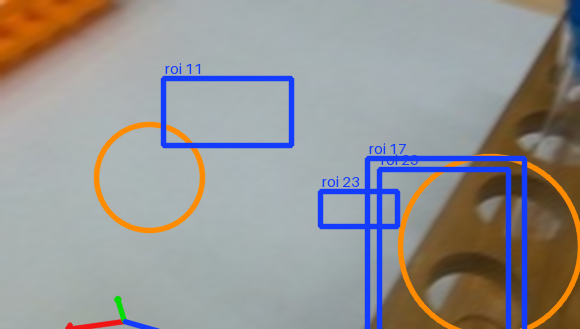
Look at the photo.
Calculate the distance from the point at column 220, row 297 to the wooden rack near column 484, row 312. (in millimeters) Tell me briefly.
Best guess: 97 mm.
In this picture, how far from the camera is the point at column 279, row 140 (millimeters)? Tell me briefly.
Depth: 319 mm.
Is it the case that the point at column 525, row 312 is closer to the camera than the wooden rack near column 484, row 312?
Yes
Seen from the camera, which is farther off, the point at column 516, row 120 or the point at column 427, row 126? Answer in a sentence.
It's the point at column 427, row 126.
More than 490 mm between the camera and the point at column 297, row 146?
No
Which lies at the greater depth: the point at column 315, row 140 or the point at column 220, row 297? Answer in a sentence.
The point at column 315, row 140 is the more distant one.
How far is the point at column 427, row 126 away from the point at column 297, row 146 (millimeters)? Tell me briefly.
64 mm
